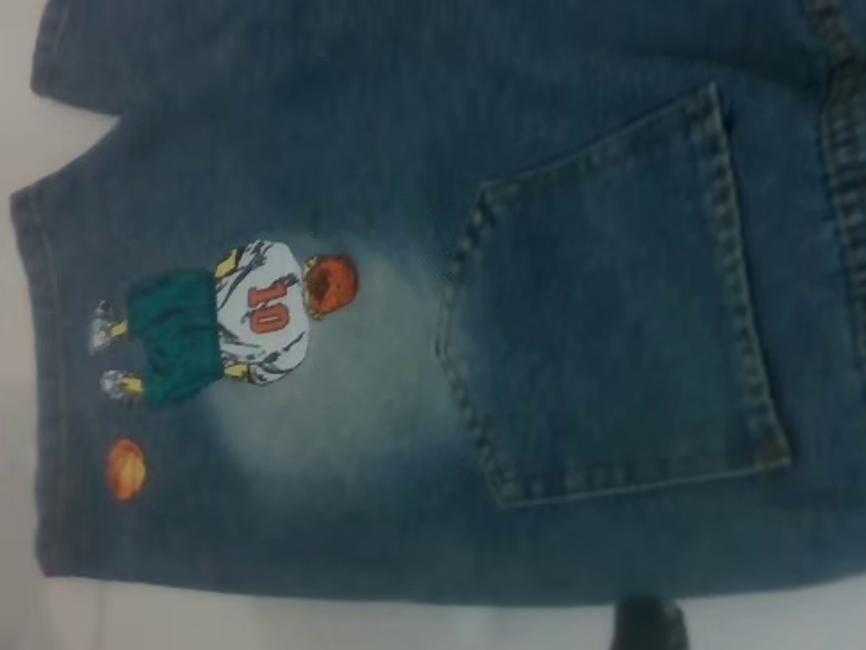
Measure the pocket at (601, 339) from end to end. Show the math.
Real size ≈ 11.2 cm
Edges: (564, 157), (632, 492)
Size in pixels = √((632 − 564)² + (492 − 157)²) = 342 px
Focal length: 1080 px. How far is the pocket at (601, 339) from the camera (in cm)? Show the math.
Distance = focal length × real size ÷ size in pixels = 1080 × 11.2 ÷ 342 = 35.4 cm
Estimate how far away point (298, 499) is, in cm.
41.7
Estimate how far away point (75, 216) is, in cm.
49.4
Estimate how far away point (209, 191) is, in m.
0.446
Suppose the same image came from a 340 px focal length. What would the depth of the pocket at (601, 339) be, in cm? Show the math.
Distance = focal length × real size ÷ size in pixels = 340 × 11.2 ÷ 342 = 11.1 cm
